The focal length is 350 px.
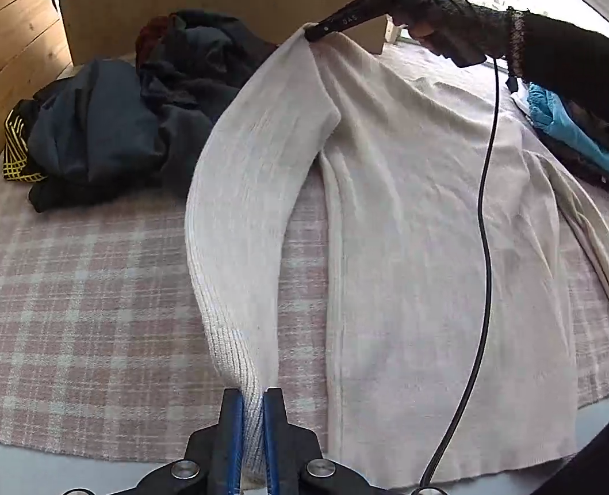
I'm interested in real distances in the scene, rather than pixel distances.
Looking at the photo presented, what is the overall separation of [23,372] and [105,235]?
0.14 m

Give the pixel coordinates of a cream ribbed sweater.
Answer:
(432, 239)

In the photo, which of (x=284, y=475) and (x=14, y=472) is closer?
(x=284, y=475)

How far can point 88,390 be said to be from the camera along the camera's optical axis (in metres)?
0.20

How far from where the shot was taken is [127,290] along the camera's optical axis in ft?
0.83

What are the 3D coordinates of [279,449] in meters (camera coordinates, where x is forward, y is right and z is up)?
(0.083, -0.006, -0.053)

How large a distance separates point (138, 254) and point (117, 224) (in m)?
0.04

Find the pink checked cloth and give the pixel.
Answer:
(47, 319)

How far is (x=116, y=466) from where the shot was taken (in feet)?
0.59

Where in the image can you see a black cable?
(487, 277)

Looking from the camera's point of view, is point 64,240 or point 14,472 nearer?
point 14,472

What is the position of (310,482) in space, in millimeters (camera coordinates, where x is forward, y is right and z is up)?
(67, 3, -53)

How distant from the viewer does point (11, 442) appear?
16.9 cm

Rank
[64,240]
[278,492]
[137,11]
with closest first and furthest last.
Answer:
[278,492] → [64,240] → [137,11]

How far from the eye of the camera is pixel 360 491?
0.06 metres

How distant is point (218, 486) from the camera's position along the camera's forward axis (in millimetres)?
66

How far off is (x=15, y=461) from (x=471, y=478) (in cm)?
35.2

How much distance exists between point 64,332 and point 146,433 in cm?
10.9

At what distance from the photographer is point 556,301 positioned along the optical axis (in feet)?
0.89

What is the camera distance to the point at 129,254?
0.27 m
